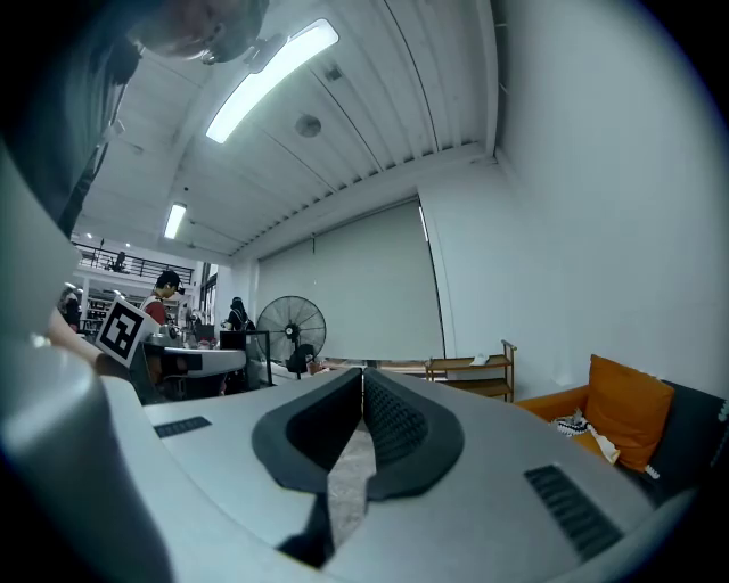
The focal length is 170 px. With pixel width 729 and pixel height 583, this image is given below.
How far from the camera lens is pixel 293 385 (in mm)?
78

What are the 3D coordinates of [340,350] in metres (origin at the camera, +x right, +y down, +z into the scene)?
(-0.336, 0.849, 2.193)

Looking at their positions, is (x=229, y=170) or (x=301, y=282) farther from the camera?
(x=301, y=282)

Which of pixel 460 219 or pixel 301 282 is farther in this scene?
pixel 301 282

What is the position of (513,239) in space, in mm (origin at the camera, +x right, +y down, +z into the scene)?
(1377, -433, 1293)

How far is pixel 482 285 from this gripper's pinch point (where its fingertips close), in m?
1.676

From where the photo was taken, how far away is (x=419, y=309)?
1.810m

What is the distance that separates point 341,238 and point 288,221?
1.034 metres

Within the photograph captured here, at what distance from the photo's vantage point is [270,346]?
2.095 m

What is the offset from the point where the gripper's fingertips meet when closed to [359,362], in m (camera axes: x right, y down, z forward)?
(-0.070, 0.920, 1.976)

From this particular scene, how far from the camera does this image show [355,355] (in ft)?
6.808

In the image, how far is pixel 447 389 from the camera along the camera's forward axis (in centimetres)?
7.3

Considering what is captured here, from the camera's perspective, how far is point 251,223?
8.586 feet

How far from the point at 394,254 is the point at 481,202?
111.1 cm

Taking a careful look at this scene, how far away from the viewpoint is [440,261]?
1.608m

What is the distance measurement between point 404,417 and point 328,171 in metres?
2.380

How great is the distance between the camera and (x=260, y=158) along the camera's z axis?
149.6 cm

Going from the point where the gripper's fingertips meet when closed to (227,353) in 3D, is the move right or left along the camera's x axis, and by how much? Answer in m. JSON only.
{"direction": "left", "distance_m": 0.154}

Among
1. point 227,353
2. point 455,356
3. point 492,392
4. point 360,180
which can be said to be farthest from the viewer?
point 360,180

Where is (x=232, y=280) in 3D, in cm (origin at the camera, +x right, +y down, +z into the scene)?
(-314.1, -12.8, 351.1)

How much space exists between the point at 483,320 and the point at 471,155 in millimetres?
1773

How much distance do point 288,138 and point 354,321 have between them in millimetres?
2201

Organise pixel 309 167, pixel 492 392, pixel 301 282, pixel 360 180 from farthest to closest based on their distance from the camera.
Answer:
pixel 301 282
pixel 360 180
pixel 309 167
pixel 492 392

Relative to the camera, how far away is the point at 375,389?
90 millimetres

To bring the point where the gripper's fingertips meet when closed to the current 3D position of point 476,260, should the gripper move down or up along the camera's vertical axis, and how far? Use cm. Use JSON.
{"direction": "up", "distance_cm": 29.5}

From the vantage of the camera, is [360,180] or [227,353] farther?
[360,180]

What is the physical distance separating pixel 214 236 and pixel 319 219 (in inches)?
91.41
